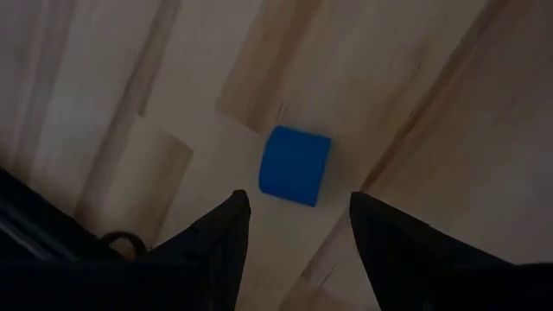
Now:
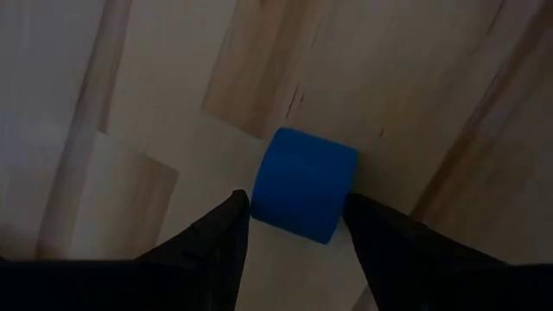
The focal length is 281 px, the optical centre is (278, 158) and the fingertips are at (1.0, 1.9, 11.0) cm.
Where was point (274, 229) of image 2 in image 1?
[274, 198]
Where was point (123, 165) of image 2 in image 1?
[154, 142]
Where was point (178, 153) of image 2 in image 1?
[196, 137]
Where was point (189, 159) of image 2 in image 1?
[204, 142]
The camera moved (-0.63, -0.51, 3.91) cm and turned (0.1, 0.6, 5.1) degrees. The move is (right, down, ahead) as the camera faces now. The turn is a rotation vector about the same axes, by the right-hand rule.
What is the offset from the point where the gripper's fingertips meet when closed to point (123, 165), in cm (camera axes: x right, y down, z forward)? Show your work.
Same point in image 1: (154, 142)
Lens distortion: small
Corrected for the turn = (154, 142) rotated by (-0.1, -0.6, -5.1) degrees = (150, 154)
Shift in x = 150 - 123 = 27 px
Pixels from centre = 150 - 278 = -128 px
Depth = (focal length · move right - pixels from centre · move ahead) / shift = (281 · (-0.63) - (-128) · 3.91) / 27 = (-177.03 - (-500.48)) / 27 = 323.45 / 27 = 12.0 cm
Right of the camera = (x - centre x) · depth / focal length = (123 - 278) · 12.0 / 281 = -6.6 cm
Down from the camera = (y - centre y) · depth / focal length = (165 - 158) · 12.0 / 281 = 0.3 cm
From the fingertips = (right, down, depth) - fingertips = (-6.6, 0.3, 12.0) - (1.0, 1.9, 11.0) = (-7.6, -1.6, 1.0) cm
Between the fingers? no
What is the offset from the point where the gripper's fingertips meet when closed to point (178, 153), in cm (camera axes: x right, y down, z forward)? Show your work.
Same point in image 1: (196, 137)
Lens distortion: small, but the parallax is too slight for a reliable depth
Estimated depth ≈ 11.4 cm
Right of the camera = (x - centre x) · depth / focal length = (178 - 278) · 11.4 / 281 = -4.1 cm
Down from the camera = (y - centre y) · depth / focal length = (153 - 158) · 11.4 / 281 = -0.2 cm
From the fingertips = (right, down, depth) - fingertips = (-4.1, -0.2, 11.4) - (1.0, 1.9, 11.0) = (-5.1, -2.1, 0.4) cm
Between the fingers? no
